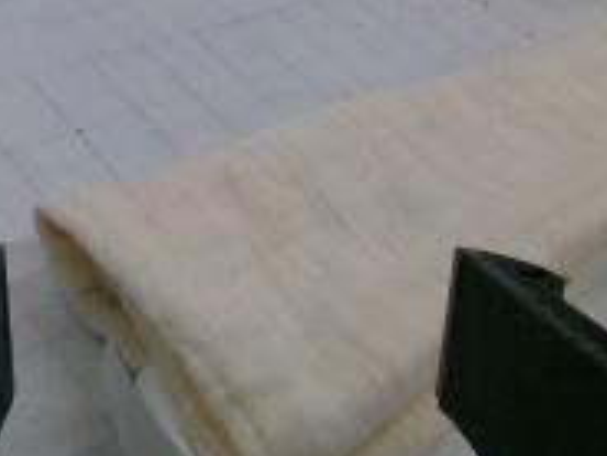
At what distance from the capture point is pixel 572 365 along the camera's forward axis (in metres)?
0.082

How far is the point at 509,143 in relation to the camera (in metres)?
0.205

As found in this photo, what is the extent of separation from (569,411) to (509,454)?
0.045 ft

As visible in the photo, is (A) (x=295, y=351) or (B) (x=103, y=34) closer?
(A) (x=295, y=351)

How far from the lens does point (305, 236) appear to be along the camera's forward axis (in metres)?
0.152

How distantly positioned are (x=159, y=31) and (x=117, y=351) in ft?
0.411

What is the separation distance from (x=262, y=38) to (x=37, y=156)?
0.316ft

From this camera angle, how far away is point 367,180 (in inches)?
6.77

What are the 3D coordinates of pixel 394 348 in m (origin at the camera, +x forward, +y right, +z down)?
(0.137, 0.016, 0.022)

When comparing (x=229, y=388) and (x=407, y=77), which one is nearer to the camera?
(x=229, y=388)

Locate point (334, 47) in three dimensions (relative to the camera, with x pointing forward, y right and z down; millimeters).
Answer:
(246, 9, -59)

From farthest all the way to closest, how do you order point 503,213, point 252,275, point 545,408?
point 503,213 → point 252,275 → point 545,408

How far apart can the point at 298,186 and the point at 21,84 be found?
0.079 m

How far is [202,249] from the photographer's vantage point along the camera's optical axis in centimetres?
13.5

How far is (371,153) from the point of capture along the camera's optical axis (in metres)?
0.179

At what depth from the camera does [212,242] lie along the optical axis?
0.138m

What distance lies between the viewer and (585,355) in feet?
0.263

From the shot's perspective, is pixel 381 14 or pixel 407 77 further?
pixel 381 14

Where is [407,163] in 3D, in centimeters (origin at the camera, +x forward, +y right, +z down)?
(18.2, 2.4, -1.5)

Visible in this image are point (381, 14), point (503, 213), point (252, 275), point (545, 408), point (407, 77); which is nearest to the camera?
point (545, 408)

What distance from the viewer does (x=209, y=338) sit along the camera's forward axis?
4.60 inches

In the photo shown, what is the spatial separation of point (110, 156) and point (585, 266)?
0.410 ft

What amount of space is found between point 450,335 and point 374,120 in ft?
0.293
